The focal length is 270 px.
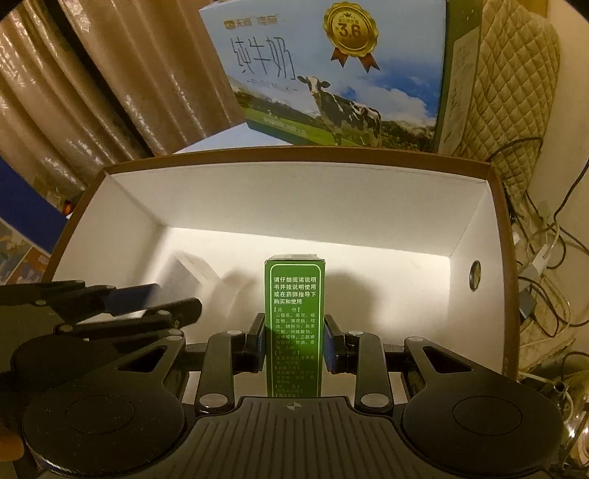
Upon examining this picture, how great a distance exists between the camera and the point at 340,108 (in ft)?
0.749

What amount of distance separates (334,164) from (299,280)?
8.2 centimetres

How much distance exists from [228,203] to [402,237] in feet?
0.494

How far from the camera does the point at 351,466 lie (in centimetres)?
3.8

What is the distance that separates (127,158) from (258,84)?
51.24 inches

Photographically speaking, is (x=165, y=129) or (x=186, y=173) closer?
(x=186, y=173)

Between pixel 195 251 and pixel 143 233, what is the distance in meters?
0.078

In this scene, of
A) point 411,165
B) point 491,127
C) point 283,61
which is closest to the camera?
point 411,165

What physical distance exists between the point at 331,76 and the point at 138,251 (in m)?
0.282

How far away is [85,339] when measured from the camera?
0.311ft

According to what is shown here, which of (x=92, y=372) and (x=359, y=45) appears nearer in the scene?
(x=92, y=372)

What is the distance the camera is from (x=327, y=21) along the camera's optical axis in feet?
0.501

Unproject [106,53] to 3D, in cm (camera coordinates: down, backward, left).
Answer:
(-86.7, -73.1, 81.1)

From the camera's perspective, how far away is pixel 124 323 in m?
0.115

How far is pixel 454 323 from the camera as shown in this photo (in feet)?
0.590

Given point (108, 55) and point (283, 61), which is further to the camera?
point (108, 55)

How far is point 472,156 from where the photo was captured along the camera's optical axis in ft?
1.418

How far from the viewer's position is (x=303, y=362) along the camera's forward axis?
0.395 ft

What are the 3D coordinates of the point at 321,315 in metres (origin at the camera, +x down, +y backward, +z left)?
(0.027, -0.122, -0.013)

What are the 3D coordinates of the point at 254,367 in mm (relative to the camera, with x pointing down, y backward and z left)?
(42, -97, 15)

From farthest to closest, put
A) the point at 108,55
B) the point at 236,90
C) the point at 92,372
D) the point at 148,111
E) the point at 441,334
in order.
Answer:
the point at 148,111
the point at 108,55
the point at 236,90
the point at 441,334
the point at 92,372

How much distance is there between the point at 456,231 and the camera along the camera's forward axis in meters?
0.179

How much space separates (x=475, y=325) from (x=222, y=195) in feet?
0.703
